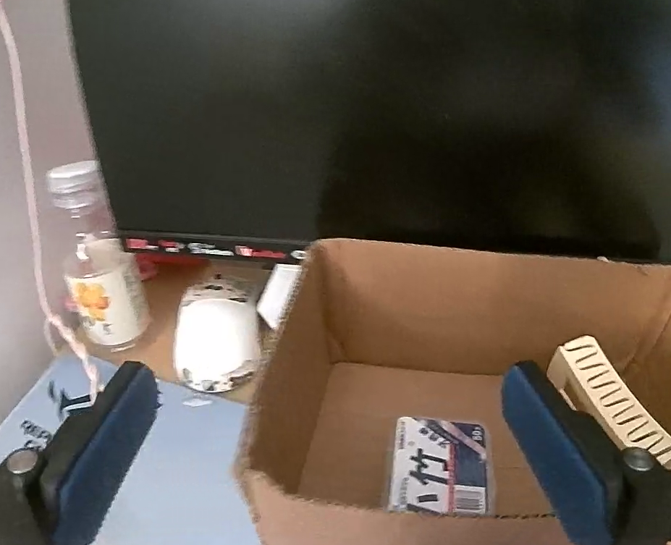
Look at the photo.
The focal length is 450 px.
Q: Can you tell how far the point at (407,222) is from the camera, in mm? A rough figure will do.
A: 235
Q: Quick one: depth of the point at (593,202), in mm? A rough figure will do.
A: 211
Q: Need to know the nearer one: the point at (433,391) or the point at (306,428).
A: point at (306,428)
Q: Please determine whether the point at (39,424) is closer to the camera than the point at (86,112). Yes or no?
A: No
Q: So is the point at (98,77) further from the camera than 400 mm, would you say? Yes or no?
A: No
